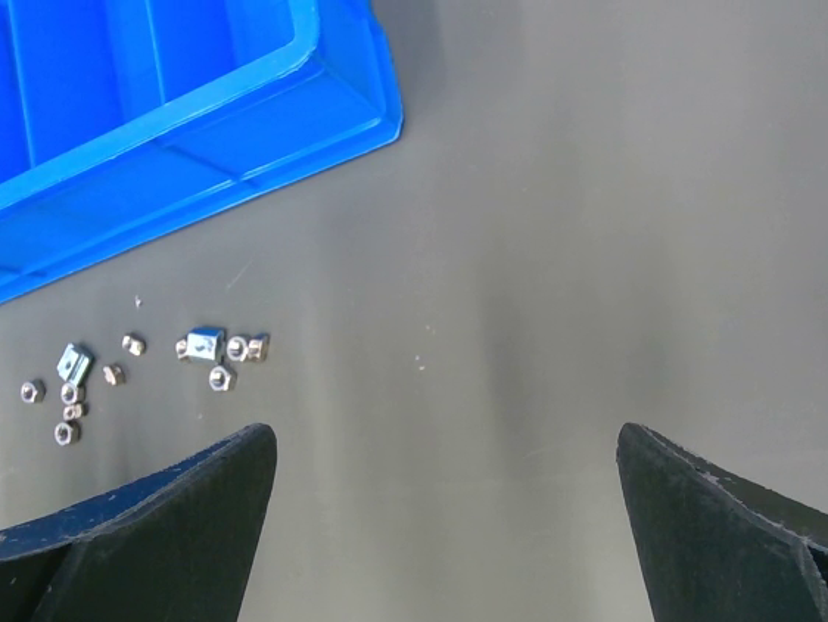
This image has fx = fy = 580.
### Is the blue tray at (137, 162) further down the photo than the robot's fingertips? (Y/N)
N.

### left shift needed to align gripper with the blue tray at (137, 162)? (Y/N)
Y

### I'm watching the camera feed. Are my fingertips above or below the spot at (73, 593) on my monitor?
The fingertips appear above the spot at (73, 593) in the photo.

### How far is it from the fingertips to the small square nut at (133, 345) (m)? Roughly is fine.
approx 0.26 metres

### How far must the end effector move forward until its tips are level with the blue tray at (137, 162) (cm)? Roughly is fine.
About 14 centimetres along the axis.

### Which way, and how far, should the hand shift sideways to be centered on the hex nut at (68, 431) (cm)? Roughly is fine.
Approximately 23 centimetres left.

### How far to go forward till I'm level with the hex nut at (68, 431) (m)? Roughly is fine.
About 0.11 metres along the axis.

